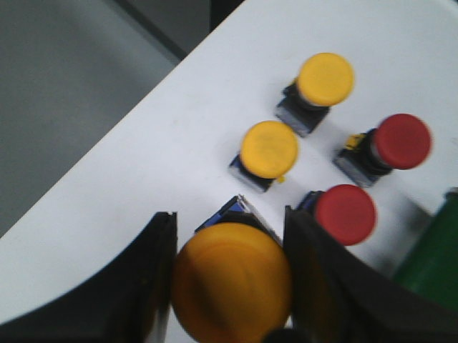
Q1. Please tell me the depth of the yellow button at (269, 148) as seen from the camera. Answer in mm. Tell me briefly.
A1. The depth of the yellow button at (269, 148) is 223 mm.

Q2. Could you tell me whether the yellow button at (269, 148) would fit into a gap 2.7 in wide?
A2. Yes.

